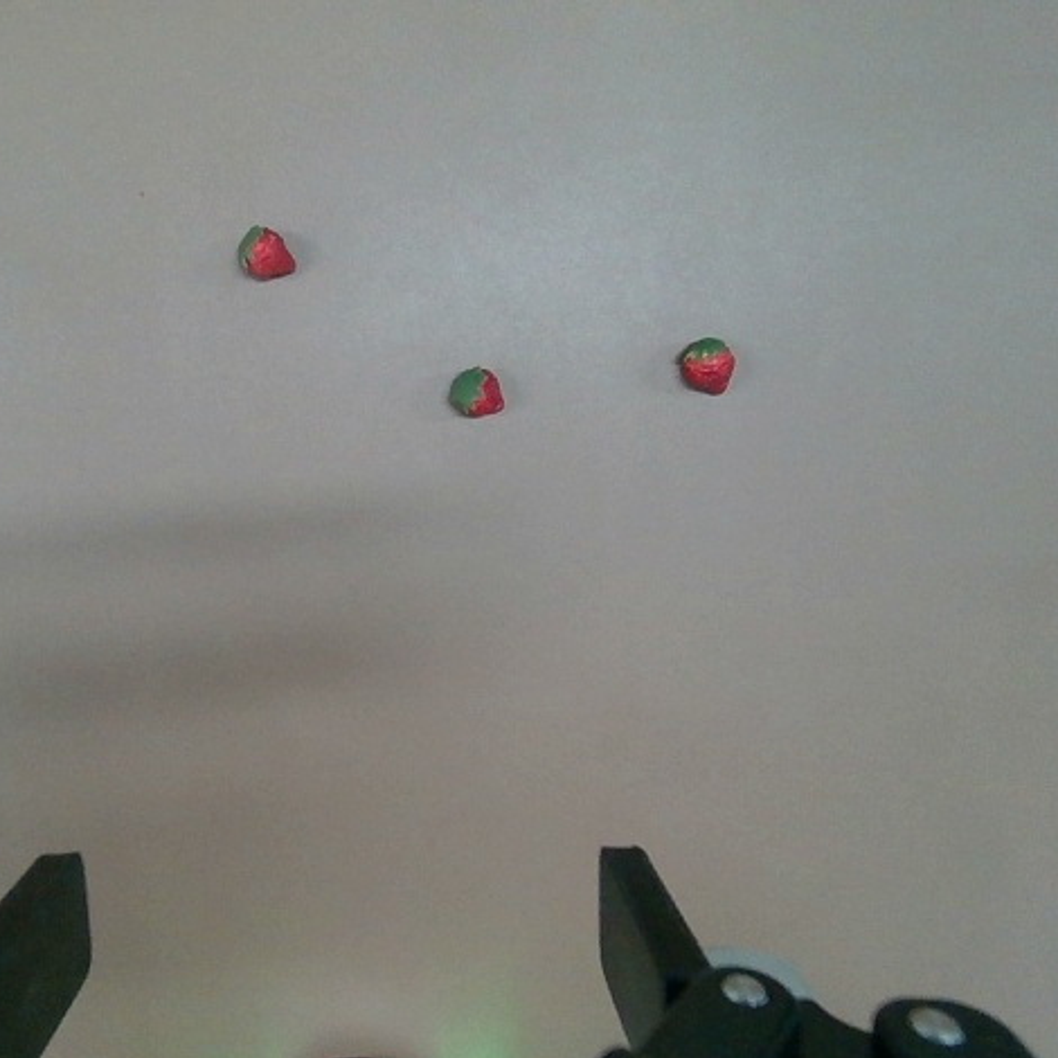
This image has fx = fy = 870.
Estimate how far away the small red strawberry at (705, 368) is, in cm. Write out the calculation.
Real size ≈ 3.5 cm
Endpoints: (698, 390), (715, 339)
Size in the image = √((715 − 698)² + (390 − 339)²) = 54 px
Distance from the camera = focal length × real size ÷ size in the image = 870 × 3.5 ÷ 54 = 56.4 cm
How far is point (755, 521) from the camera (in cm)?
61.3
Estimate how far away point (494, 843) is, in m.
0.663
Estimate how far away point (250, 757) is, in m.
0.650
